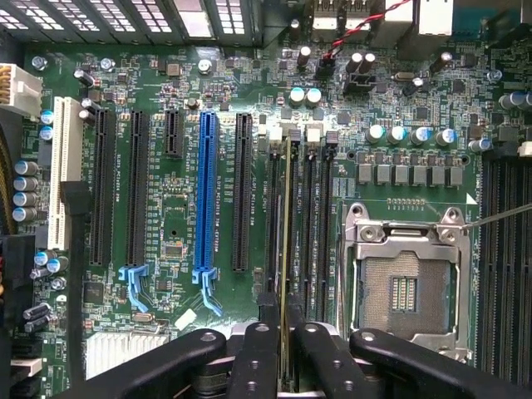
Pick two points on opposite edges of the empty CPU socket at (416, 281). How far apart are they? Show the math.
True span ≈ 6.7 cm
Opposite edges: (354, 280), (469, 282)
Span in pixels = √((469 − 354)² + (282 − 280)²) = 115 px
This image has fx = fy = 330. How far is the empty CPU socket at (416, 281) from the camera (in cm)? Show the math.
Depth = focal length × true span / span in pixels = 330 × 6.7 / 115 = 19.2 cm
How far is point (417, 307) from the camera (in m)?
0.19
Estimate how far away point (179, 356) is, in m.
0.09
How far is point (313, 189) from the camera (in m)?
0.19
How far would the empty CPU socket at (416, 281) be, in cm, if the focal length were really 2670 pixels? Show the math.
Depth = focal length × true span / span in pixels = 2670 × 6.7 / 115 = 155.6 cm
